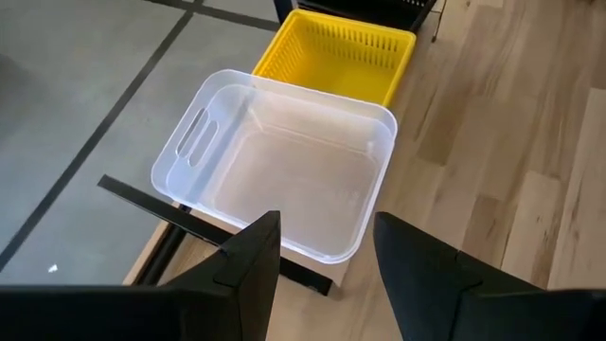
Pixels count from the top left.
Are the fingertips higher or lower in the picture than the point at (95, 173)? lower
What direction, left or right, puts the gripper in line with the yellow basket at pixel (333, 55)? right
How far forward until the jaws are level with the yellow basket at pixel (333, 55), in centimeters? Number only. 34.6
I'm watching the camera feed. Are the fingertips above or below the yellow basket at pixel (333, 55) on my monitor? below
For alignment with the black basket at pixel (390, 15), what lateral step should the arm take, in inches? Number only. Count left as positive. -4.4
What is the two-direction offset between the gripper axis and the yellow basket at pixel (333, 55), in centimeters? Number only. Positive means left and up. -2.7, 6.4
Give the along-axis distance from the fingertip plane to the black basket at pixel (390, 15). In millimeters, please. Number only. 396
